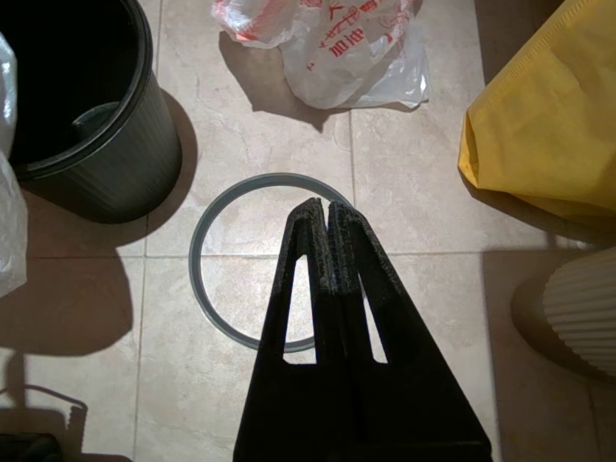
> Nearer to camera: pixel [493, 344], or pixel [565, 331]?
Pixel [565, 331].
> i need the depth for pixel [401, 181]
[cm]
71.6 cm.
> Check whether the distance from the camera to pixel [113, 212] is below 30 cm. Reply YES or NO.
NO.
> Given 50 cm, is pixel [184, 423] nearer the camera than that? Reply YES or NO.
NO.
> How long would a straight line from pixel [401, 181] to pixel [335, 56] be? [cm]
22.2 cm.
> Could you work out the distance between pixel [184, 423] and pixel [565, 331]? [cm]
49.3 cm.
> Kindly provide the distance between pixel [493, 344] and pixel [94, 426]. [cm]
56.0 cm.
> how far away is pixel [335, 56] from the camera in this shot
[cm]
57.9 cm.
